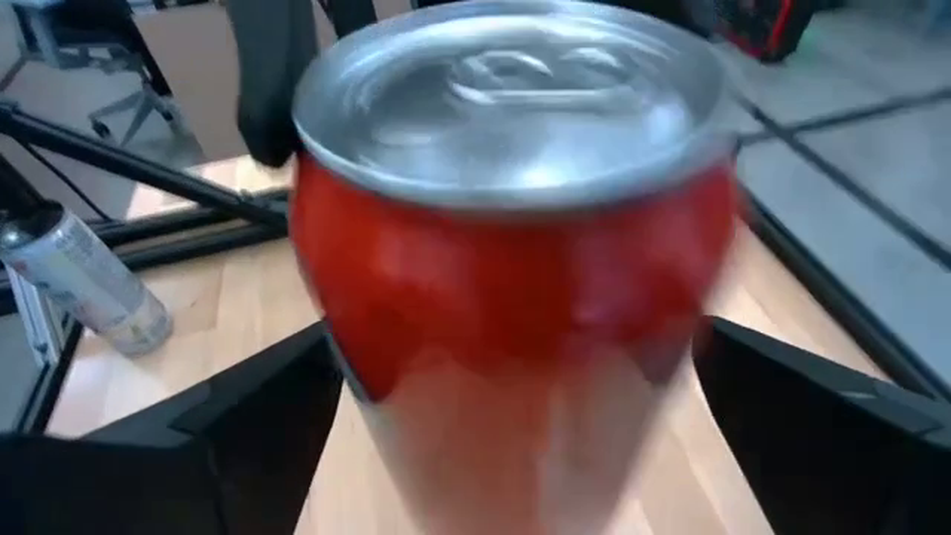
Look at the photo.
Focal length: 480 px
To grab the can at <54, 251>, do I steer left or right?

left

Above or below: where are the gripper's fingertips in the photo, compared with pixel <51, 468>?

above

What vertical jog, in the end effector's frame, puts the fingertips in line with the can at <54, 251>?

0.063 m down

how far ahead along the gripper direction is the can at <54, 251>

0.255 m

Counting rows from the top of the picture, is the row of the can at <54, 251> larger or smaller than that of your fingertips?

smaller

